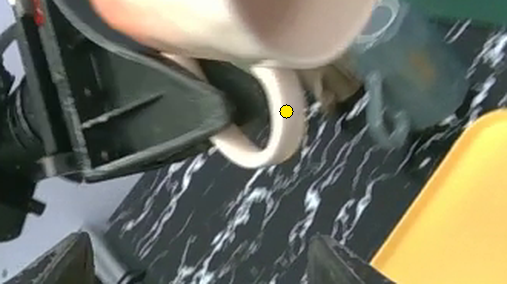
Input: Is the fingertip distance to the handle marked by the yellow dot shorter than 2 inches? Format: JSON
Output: {"estimate": false}
